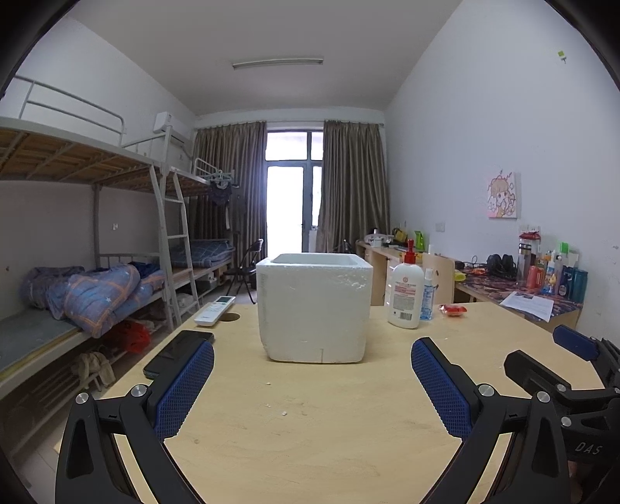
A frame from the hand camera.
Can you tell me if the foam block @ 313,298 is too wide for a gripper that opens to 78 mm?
Yes
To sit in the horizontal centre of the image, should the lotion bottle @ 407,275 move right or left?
Left
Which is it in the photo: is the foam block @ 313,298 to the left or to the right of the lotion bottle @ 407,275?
Left
